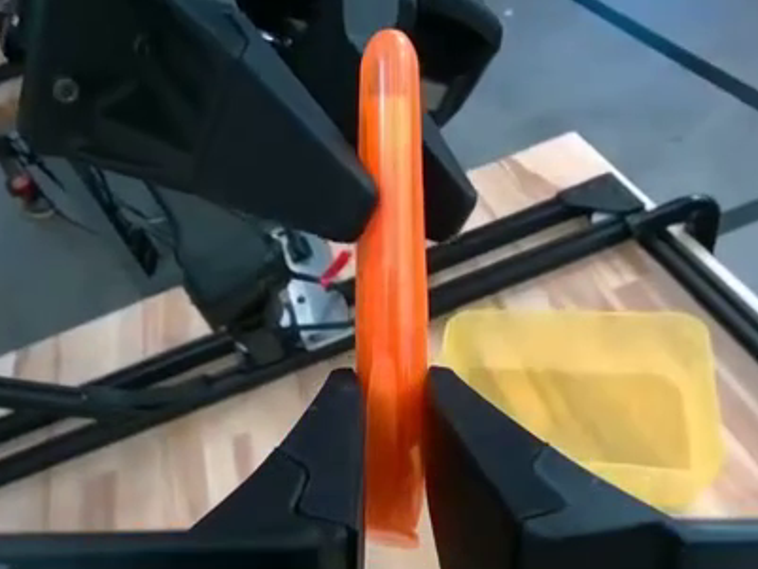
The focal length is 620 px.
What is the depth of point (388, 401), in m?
0.101
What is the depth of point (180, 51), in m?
0.114
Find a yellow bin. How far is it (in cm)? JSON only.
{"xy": [598, 377], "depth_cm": 49.9}
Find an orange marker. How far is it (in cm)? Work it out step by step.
Position in the image: (392, 265)
Edge pixels: (392, 31), (392, 541)
Size in the image = 541 - 31 = 510 px
Actual size ≈ 8.7 cm
Distance from the camera = focal length · actual size / size in the image = 620 · 8.7 / 510 = 10.6 cm
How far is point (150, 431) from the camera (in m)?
0.591
